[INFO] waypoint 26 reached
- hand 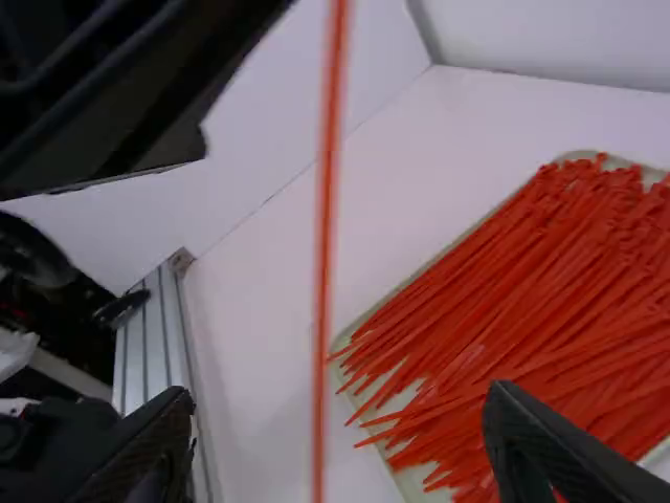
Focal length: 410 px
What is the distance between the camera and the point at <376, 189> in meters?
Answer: 0.639 meters.
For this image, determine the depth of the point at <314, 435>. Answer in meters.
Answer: 0.409 meters.
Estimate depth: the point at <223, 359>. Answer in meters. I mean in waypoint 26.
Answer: 0.560 meters.
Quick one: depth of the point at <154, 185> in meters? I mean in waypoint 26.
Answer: 0.723 meters.
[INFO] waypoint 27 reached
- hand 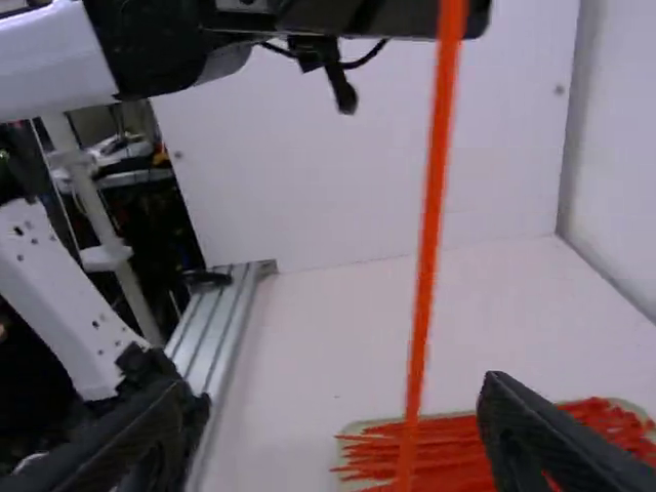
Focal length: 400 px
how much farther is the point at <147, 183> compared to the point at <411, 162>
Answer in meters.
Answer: 0.915 meters.
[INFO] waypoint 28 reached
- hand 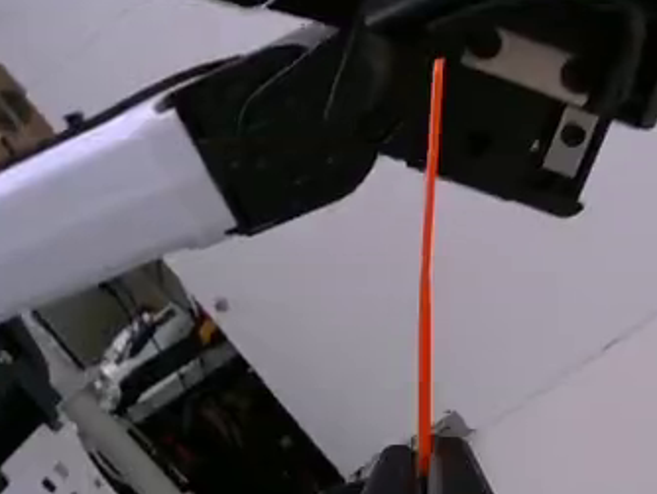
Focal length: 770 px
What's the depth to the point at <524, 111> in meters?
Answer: 0.171 meters.
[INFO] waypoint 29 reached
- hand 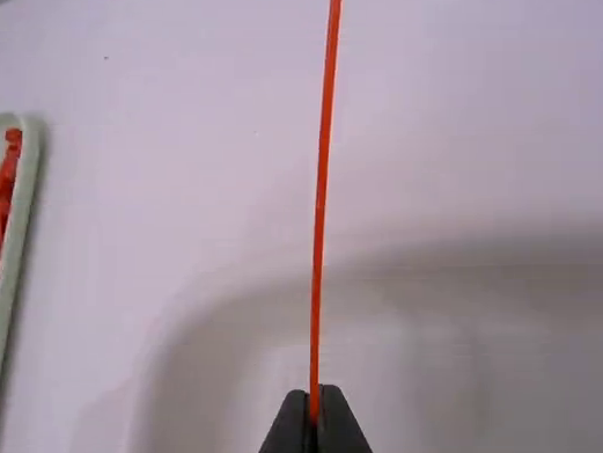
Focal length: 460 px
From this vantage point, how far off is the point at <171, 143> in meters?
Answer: 0.240 meters.
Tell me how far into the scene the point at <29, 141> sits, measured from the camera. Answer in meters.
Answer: 0.282 meters.
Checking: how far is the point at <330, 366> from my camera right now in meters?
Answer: 0.163 meters.
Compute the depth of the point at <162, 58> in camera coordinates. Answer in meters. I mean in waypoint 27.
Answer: 0.204 meters.
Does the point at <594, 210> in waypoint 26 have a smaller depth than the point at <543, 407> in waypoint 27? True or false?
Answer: False.
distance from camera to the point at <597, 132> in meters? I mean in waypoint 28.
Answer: 0.173 meters.
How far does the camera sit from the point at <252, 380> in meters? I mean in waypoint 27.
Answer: 0.636 meters.
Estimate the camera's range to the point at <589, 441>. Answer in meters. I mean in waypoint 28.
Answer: 0.739 meters.
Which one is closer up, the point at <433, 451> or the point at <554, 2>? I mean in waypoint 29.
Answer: The point at <433, 451>.
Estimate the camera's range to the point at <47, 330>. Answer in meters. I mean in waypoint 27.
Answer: 0.355 meters.
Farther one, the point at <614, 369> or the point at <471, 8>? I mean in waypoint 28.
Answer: The point at <614, 369>.
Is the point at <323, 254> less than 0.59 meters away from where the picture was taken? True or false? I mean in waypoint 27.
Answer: False.
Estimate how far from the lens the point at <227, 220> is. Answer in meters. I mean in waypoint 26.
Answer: 0.800 meters.
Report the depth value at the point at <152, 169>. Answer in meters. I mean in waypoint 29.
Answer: 0.241 meters.
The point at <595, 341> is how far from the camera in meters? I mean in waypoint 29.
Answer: 0.128 meters.
